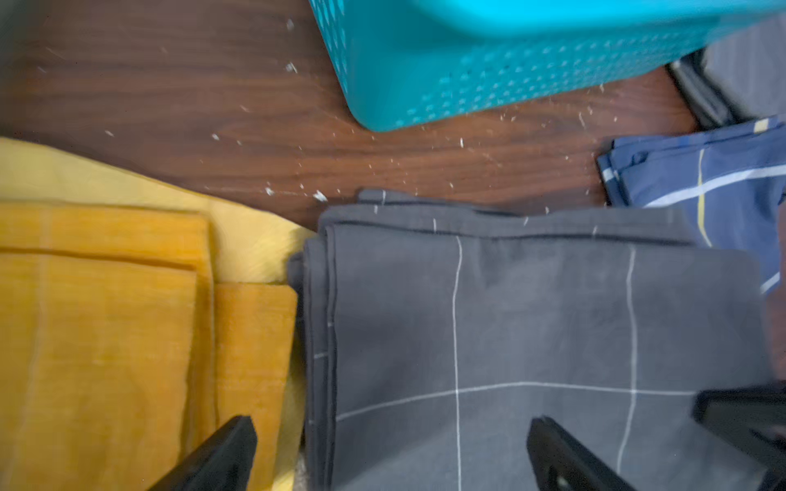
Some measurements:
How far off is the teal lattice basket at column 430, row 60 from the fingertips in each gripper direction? That's 0.5 inches to the right, 4.0 inches up and 2.0 inches forward.
